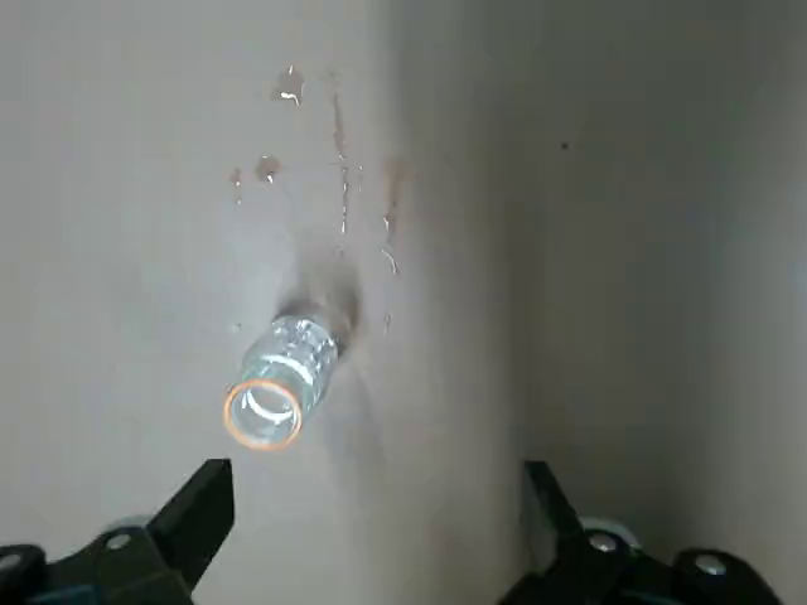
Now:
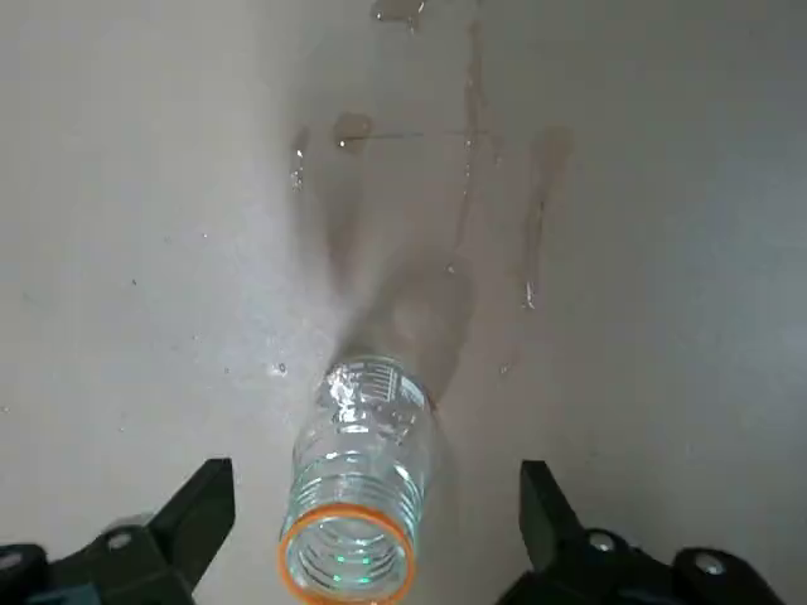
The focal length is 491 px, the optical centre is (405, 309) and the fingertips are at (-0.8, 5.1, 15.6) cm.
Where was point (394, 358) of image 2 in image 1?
[312, 316]
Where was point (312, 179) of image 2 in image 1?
[245, 200]
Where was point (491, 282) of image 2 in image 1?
[369, 259]
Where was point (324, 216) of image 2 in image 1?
[256, 223]
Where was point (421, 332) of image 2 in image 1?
[329, 296]
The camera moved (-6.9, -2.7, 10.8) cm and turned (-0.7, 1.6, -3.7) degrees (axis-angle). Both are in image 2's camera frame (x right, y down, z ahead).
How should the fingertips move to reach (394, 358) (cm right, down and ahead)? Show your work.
In image 1: (312, 316)
Lens distortion: small
Corrected for the turn = (312, 316) rotated by (0.7, -1.6, 3.7) degrees = (298, 304)
Disparity in x = 298 - 394 = -96 px
Pixels from centre = 298 - 405 = -107 px
Depth = (focal length * move right - pixels from centre * move ahead) / disparity = (491 * (-6.9) - (-107) * 10.8) / (-96) = (-3387.9 - (-1155.6)) / (-96) = -2232.3 / (-96) = 23.3 cm
Right of the camera = (x - centre x) * depth / focal length = (394 - 405) * 23.3 / 491 = -0.5 cm
Down from the camera = (y - centre y) * depth / focal length = (358 - 309) * 23.3 / 491 = 2.3 cm
From the fingertips = (right, down, depth) - fingertips = (-0.5, 2.3, 23.3) - (-0.8, 5.1, 15.6) = (0.3, -2.8, 7.7) cm
Between the fingers? no
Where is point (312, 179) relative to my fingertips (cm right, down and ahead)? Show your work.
In image 1: (245, 200)
Lens distortion: small
Corrected for the turn = (245, 200) rotated by (0.7, -1.6, 3.7) degrees = (237, 182)
Disparity in x = 237 - 312 = -75 px
Pixels from centre = 237 - 405 = -168 px
Depth = (focal length * move right - pixels from centre * move ahead) / disparity = (491 * (-6.9) - (-168) * 10.8) / (-75) = (-3387.9 - (-1814.4)) / (-75) = -1573.5 / (-75) = 21.0 cm
Right of the camera = (x - centre x) * depth / focal length = (312 - 405) * 21.0 / 491 = -4.0 cm
Down from the camera = (y - centre y) * depth / focal length = (179 - 309) * 21.0 / 491 = -5.6 cm
From the fingertips = (right, down, depth) - fingertips = (-4.0, -5.6, 21.0) - (-0.8, 5.1, 15.6) = (-3.2, -10.7, 5.4) cm
Between the fingers? no
